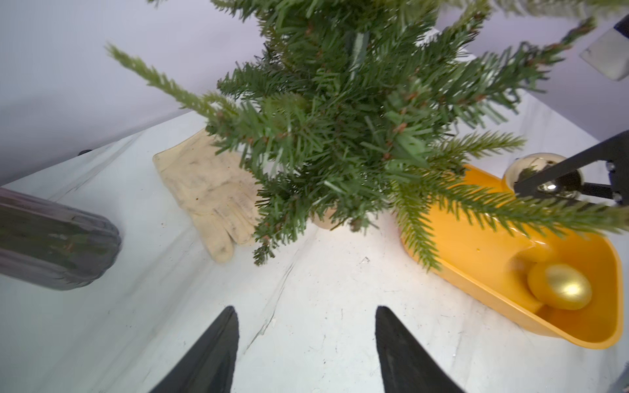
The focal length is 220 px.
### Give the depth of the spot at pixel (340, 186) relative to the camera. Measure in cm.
11.6

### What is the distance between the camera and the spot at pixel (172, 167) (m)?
0.409

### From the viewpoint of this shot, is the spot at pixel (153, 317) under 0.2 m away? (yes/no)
no

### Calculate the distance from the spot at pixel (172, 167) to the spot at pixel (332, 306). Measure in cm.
36.0

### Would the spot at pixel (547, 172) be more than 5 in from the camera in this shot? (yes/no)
yes

